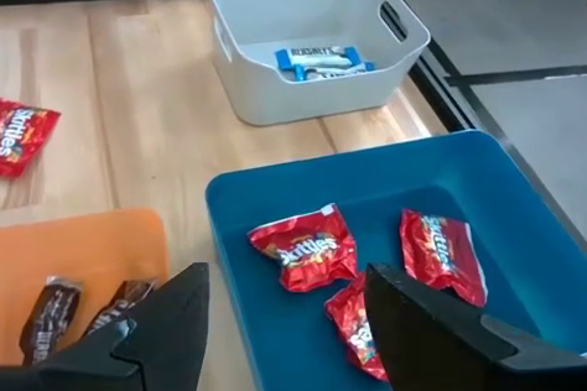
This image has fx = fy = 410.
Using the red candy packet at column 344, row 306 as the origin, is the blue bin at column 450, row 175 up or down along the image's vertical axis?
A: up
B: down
A

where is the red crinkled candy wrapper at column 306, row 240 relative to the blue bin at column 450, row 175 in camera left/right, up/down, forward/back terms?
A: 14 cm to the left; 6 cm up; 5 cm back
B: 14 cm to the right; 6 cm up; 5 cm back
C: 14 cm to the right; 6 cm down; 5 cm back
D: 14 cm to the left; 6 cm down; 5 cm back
D

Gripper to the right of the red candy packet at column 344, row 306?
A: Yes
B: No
B

